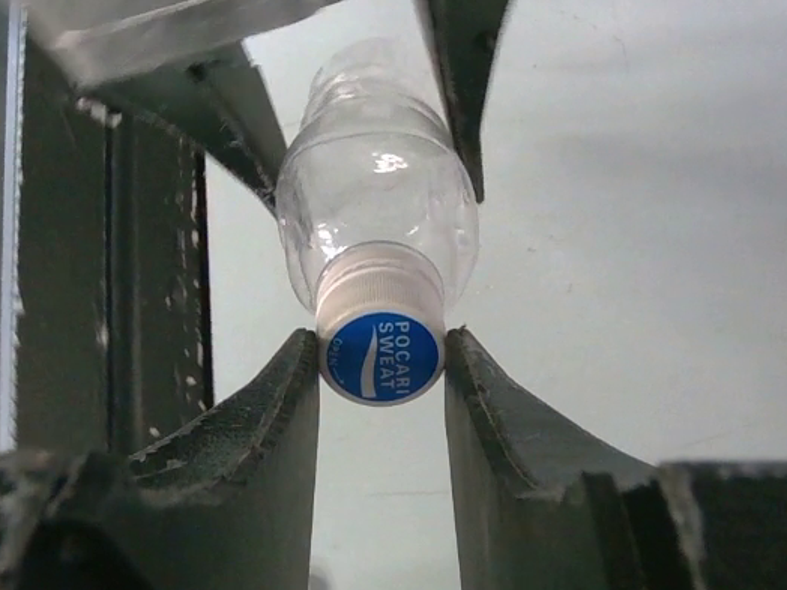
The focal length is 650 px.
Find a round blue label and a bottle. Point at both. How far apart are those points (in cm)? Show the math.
Round blue label: pixel (382, 350), depth: about 13.6 cm
Bottle: pixel (373, 194), depth: about 17.4 cm
Offset across the image: about 3.7 cm
Depth offset = 17.4 - 13.6 = 3.8 cm
Distance = sqrt(offset across the image^2 + depth offset^2) = sqrt(3.7^2 + 3.8^2) = 5.3 cm
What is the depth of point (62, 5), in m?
0.081
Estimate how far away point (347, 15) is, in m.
0.473
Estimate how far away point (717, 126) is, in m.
0.467
